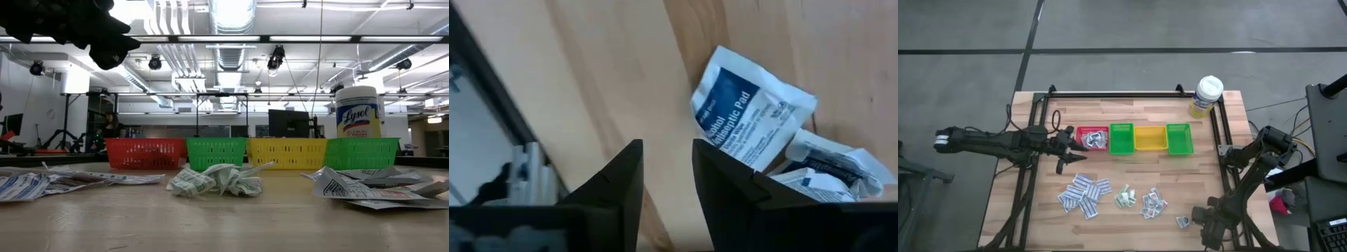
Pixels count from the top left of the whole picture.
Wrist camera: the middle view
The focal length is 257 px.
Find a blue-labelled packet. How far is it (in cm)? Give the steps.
Location: (749, 122)
Opposite edges: (699, 84), (792, 137)
Span in the image = √((792 - 699)² + (137 - 84)²) = 107 px
Physical span ≈ 4.9 cm
Depth = focal length · physical span / span in the image = 257 · 4.9 / 107 = 11.8 cm
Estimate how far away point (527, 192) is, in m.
0.151
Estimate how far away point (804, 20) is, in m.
0.096
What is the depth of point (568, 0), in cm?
11.0
